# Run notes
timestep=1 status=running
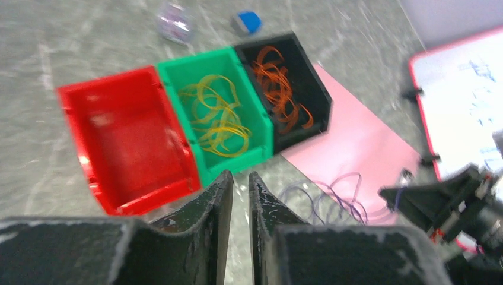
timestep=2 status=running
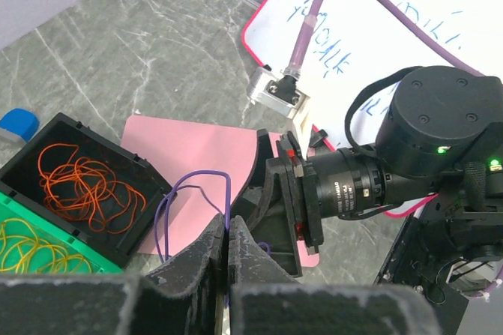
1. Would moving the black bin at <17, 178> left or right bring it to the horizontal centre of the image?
right
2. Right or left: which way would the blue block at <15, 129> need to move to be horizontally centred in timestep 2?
right
